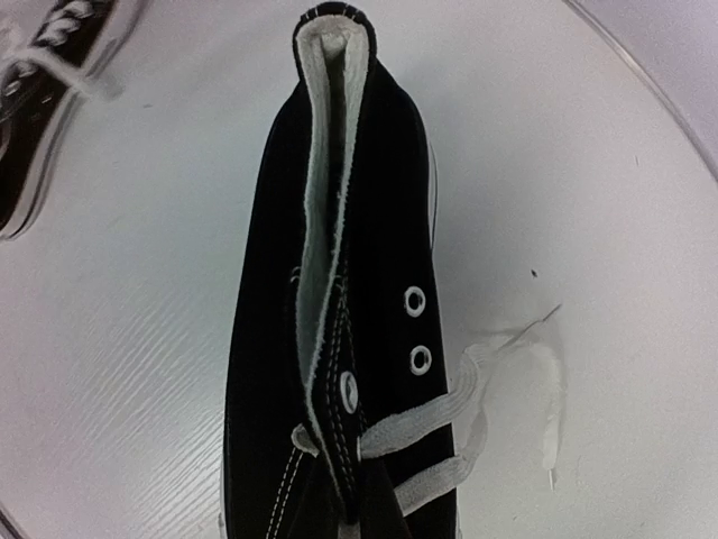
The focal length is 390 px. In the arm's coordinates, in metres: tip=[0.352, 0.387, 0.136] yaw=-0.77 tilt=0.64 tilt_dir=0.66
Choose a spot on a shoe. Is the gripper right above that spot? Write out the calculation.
Shoe: at (81, 34)
Spot straight below the gripper: (331, 393)
Gap right in the picture ~ -0.194 m
Gap up in the picture ~ 0.241 m
Picture right, in the arm's axes = (cos(yaw), sin(yaw)) = (cos(-0.77), sin(-0.77)) = (0.718, -0.696)
Picture up, in the arm's axes = (-sin(yaw), cos(yaw)) = (0.696, 0.718)
Move = gap right * picture right + gap up * picture up = -0.194 * (0.718, -0.696) + 0.241 * (0.696, 0.718) = (0.028, 0.308) m
Target = tip + move = (0.352, 0.387) + (0.028, 0.308) = (0.380, 0.695) m
Distance to move = sqrt(0.028**2 + 0.308**2) = 0.309 m
Lined up (within 0.02 m)? 0.309 >= 0.02, so no
